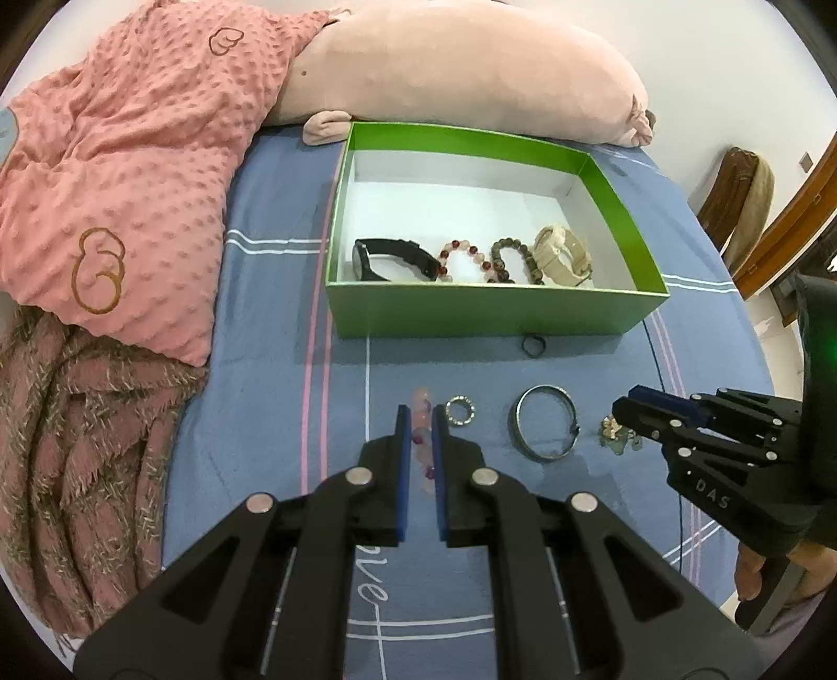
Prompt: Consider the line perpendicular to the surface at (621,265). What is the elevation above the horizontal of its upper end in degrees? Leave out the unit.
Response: 8

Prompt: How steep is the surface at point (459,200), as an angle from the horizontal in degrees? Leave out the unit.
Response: 0

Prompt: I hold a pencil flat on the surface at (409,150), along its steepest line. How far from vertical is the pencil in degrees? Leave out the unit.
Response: 4

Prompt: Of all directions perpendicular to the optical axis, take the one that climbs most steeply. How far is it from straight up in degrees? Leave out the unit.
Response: 64

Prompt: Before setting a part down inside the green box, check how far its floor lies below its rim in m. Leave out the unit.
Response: 0.070

